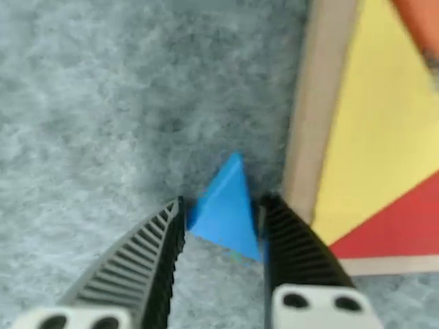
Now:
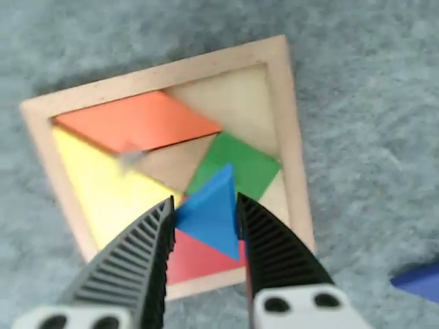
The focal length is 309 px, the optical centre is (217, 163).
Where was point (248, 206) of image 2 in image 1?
on the gripper
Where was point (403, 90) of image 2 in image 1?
out of view
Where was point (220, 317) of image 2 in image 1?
[385, 307]
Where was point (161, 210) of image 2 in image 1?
on the gripper
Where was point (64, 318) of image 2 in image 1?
on the gripper
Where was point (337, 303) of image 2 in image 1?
on the gripper
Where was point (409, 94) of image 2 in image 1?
out of view
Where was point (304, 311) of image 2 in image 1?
on the gripper
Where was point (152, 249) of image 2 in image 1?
on the gripper
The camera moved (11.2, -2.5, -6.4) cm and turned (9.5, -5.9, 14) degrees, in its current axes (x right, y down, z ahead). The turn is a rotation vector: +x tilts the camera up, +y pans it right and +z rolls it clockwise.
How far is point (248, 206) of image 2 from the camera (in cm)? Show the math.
Match in image 1: it moves with the camera, so can't triangulate
Depth ~ 11.7 cm
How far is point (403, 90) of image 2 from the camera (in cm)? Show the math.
Match in image 1: out of view, so can't triangulate
Depth ~ 15.6 cm
